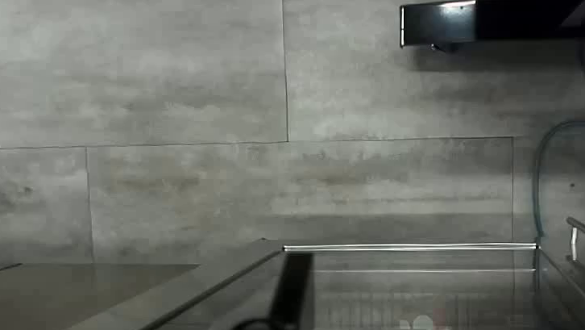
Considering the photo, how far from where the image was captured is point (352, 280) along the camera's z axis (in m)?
0.931

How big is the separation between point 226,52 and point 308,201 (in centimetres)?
35.4

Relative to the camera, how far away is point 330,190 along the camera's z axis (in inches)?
48.66

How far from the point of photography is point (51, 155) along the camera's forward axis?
1410mm

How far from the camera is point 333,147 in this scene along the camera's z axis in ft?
4.037

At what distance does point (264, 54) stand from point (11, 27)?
0.585 metres

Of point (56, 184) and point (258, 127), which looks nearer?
point (258, 127)

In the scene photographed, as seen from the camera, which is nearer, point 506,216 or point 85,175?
point 506,216

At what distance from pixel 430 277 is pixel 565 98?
46.8 cm

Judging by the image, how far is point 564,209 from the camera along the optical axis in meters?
1.116

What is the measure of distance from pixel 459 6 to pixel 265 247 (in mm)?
555

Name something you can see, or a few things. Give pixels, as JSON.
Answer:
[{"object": "glass-door fridge", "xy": [412, 283]}]

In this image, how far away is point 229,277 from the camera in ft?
2.715

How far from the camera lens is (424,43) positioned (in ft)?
3.526

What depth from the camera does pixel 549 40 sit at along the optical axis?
110.6cm

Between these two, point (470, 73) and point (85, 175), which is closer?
point (470, 73)

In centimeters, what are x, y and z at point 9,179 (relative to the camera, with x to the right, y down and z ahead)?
(-64.2, 3.7, 144.1)

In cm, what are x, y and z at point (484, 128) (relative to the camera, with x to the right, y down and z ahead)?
(38.1, -7.3, 114.9)
